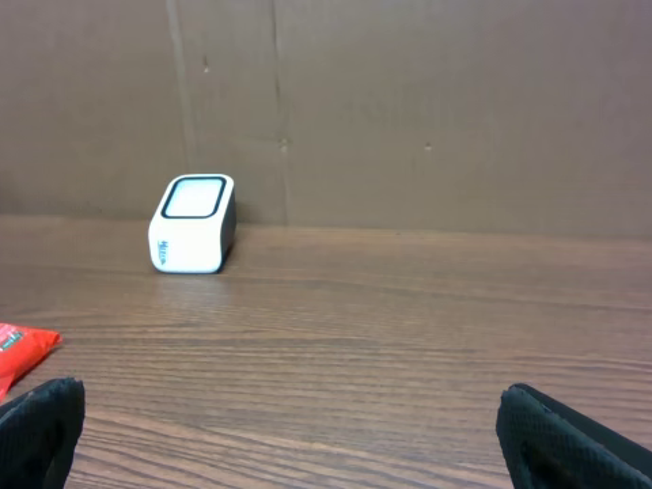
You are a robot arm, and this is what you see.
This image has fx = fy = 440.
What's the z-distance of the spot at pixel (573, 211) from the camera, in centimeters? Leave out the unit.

58.8

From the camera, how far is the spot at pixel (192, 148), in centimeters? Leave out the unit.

63.1

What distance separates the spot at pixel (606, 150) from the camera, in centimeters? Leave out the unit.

55.0

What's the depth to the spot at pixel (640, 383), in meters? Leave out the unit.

0.361

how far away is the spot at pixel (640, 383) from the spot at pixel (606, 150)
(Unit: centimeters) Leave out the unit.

30.4

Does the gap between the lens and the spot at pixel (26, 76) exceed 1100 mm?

no

